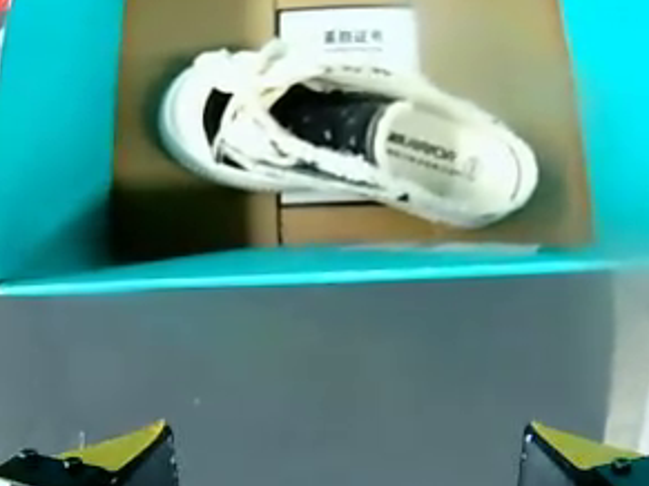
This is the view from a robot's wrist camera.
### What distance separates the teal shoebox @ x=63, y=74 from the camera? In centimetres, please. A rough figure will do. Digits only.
28

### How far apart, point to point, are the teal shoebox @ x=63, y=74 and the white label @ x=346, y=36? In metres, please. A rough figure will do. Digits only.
0.22

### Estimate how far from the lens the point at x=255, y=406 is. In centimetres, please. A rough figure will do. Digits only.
35

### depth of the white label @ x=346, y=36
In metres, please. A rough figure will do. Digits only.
0.36

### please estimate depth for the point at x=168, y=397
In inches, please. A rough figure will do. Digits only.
14

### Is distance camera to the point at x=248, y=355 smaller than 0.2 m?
no

